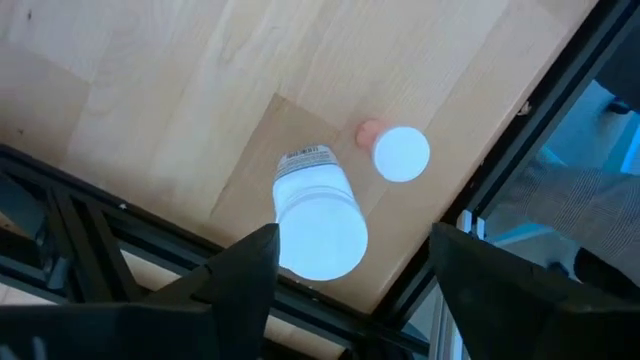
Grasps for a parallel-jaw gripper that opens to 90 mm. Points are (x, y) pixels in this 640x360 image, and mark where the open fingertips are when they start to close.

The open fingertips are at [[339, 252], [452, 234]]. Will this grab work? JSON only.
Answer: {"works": false, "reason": "finger_hits_object"}

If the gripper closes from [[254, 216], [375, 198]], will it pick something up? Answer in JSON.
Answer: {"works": true}

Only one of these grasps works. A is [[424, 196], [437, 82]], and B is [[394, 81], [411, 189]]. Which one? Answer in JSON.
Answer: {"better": "B", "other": "slips"}

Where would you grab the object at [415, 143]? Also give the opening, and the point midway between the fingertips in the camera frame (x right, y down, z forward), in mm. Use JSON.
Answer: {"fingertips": [[400, 196], [409, 82]], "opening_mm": 63, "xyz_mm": [45, -22, 177]}

